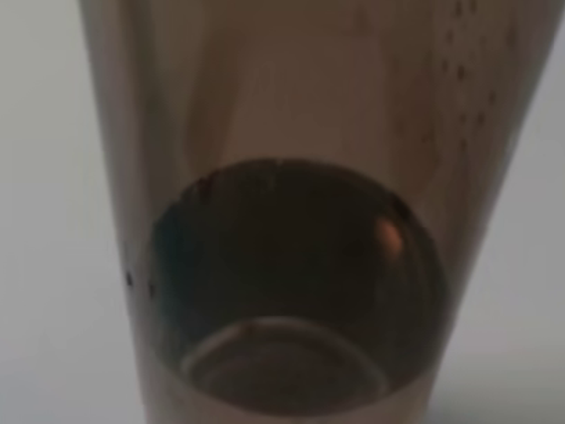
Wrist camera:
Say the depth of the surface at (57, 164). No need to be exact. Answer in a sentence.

The surface at (57, 164) lies at roughly 300 millimeters from the camera.

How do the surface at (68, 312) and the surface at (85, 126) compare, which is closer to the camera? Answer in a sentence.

The nearer to the camera, of the surface at (68, 312) and the surface at (85, 126), is the surface at (68, 312).

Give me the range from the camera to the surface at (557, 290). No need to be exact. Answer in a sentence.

Looking through the camera, the surface at (557, 290) is about 271 millimeters away.

